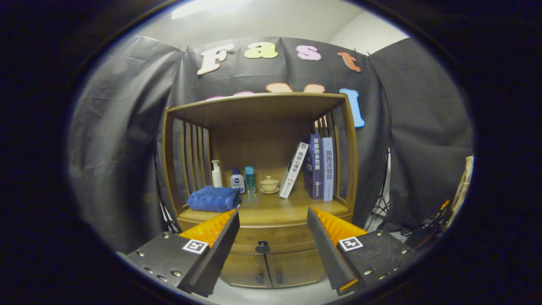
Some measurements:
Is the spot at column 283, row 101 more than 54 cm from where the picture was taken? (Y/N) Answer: N
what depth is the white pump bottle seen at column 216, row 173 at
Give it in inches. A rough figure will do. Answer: roughly 23 in
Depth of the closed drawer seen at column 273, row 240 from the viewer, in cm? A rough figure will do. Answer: roughly 32 cm
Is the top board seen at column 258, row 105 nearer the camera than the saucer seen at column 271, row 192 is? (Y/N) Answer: Y
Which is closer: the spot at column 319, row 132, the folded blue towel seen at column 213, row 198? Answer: the folded blue towel seen at column 213, row 198
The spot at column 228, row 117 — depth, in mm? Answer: roughly 489 mm
